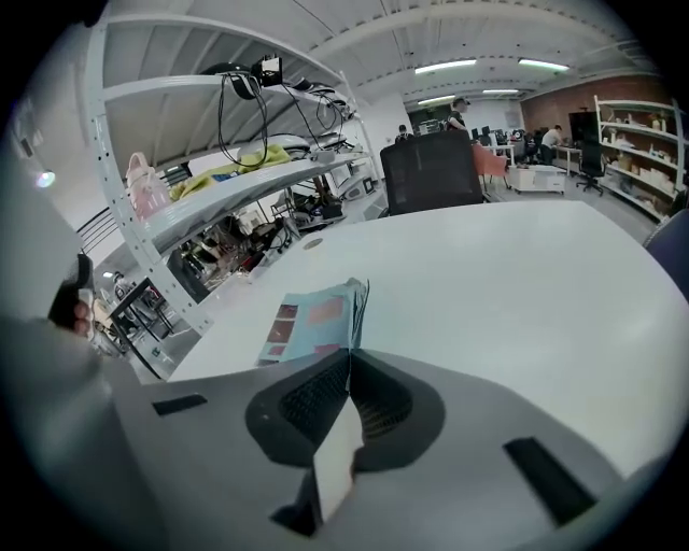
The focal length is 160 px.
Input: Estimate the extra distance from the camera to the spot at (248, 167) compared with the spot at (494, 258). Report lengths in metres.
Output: 0.298m
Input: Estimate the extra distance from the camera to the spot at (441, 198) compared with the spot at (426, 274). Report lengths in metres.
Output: 0.524m
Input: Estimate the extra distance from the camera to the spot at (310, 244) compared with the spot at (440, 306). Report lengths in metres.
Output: 0.286m
